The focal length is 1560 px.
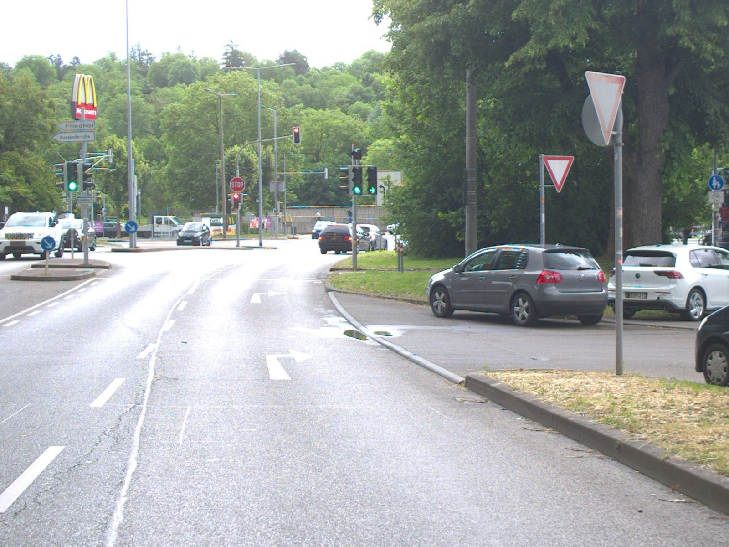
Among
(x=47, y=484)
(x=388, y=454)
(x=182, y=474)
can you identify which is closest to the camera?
(x=47, y=484)

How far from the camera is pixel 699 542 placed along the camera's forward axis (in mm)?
8468

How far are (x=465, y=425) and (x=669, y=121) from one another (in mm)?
23924

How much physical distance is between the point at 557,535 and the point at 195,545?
201cm

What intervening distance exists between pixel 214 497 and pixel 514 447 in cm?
333

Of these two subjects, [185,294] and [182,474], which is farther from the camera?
[185,294]

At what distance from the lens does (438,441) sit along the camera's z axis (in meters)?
12.8

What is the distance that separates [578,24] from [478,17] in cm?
322

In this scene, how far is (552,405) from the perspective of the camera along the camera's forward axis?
1423 cm

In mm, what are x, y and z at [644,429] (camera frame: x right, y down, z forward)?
(2195, 1209, 12220)

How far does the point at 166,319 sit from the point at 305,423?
15.5 m

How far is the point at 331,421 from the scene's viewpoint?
14.2 m

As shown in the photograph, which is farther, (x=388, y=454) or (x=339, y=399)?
(x=339, y=399)

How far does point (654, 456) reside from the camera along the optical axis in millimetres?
10900

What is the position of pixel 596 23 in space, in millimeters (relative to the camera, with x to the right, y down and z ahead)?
(4940, -5277, 33192)

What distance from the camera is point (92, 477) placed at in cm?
1069

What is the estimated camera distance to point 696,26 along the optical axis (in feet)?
106

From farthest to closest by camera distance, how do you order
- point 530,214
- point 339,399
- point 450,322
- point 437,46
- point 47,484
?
point 530,214 > point 437,46 > point 450,322 > point 339,399 > point 47,484

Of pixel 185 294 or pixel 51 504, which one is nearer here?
pixel 51 504

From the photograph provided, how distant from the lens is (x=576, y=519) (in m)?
9.19

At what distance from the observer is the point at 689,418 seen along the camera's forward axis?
12706 mm

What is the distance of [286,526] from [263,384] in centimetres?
878

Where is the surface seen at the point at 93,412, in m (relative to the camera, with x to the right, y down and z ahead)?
(-2.52, 1.28, 14.51)
